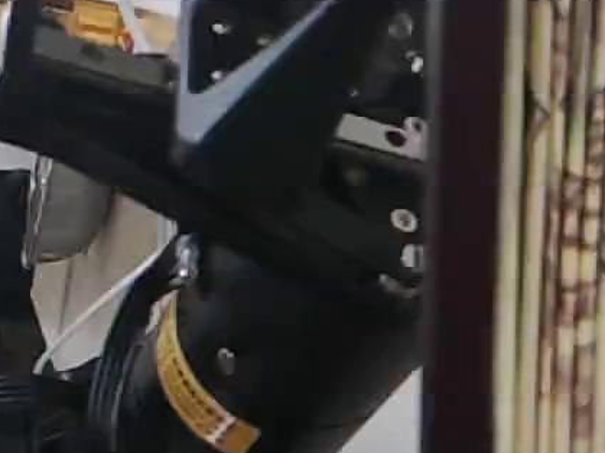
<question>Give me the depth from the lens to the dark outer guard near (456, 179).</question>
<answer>about 11.0 cm</answer>
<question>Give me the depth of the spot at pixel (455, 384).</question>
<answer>about 11.3 cm</answer>
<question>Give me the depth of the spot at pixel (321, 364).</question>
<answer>about 26.8 cm</answer>
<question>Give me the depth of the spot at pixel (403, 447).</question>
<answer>about 47.3 cm</answer>
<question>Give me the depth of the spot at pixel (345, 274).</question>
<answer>about 24.5 cm</answer>
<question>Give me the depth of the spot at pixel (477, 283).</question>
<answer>about 11.2 cm</answer>
